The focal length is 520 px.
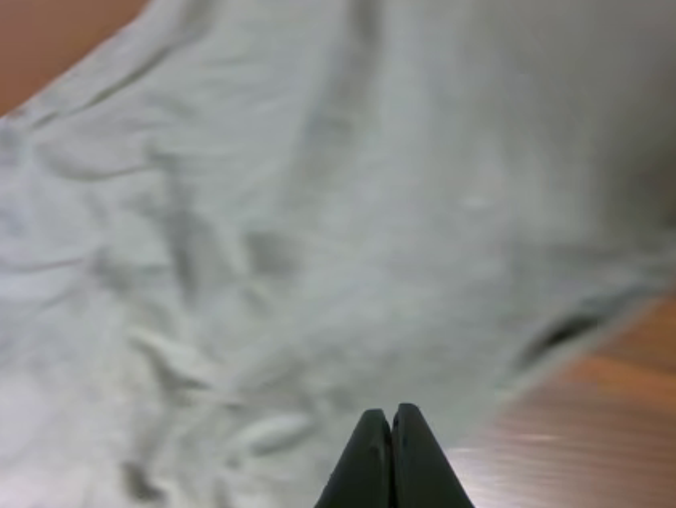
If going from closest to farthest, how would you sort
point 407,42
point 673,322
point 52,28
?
point 673,322 < point 407,42 < point 52,28

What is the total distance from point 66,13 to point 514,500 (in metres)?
0.368

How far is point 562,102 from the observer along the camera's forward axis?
0.688 feet

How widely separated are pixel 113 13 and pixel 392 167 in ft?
0.668

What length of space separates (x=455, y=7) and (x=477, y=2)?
0.40 inches

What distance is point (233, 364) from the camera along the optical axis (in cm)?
26.8

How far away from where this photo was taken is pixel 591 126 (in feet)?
0.670

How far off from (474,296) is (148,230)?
0.182m

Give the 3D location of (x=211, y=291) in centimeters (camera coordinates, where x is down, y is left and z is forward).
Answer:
(2.0, 6.5, 27.7)

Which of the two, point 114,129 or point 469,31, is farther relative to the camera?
point 114,129

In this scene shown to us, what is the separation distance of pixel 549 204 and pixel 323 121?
114 mm

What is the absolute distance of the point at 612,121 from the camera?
201 mm

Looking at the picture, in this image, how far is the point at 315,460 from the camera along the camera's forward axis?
24.6cm

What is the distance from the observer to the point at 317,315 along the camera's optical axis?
0.251 m

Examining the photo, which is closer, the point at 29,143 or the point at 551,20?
the point at 551,20

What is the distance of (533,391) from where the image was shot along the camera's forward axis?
0.679 feet

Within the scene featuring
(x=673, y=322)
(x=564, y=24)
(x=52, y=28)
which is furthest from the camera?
(x=52, y=28)

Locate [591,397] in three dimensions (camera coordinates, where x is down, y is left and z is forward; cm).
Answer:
(5.7, -10.1, 19.7)

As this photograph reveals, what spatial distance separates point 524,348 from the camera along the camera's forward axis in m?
0.210

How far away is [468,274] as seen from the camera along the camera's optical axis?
0.222 metres

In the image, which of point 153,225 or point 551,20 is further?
point 153,225

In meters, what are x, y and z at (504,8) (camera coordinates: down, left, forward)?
(-0.108, -0.074, 0.223)

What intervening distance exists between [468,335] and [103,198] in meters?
0.221
